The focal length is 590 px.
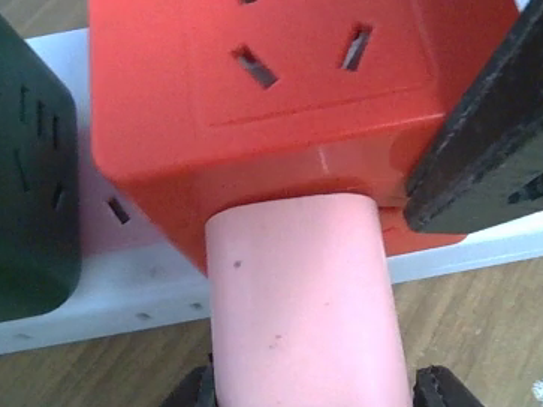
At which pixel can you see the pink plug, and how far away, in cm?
(299,325), 7.8 cm

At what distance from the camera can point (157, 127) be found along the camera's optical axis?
0.248ft

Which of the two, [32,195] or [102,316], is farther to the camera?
[102,316]

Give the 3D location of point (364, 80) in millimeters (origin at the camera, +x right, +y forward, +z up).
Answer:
(12, 74, 16)

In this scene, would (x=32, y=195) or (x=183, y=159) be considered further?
(x=32, y=195)

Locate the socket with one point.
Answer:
[518, 231]

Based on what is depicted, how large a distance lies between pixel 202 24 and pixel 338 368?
0.049 meters

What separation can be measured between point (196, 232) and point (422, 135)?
0.038m

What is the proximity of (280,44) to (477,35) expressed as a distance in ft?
0.084

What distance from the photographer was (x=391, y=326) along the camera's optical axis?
0.264 feet

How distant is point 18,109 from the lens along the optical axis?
0.370 feet

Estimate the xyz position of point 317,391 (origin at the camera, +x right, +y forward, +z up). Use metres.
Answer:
(0.006, 0.075, -0.024)

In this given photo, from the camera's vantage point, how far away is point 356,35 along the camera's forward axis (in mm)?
78

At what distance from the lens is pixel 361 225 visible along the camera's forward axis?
0.083m

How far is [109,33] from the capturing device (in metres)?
0.082

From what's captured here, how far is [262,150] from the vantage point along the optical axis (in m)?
0.073

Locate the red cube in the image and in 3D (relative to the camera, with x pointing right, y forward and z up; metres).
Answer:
[293, 24], at (0.003, 0.078, 0.024)

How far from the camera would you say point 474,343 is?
0.143 m

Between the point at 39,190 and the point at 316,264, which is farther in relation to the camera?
the point at 39,190

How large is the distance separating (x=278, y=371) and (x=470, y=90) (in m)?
0.042
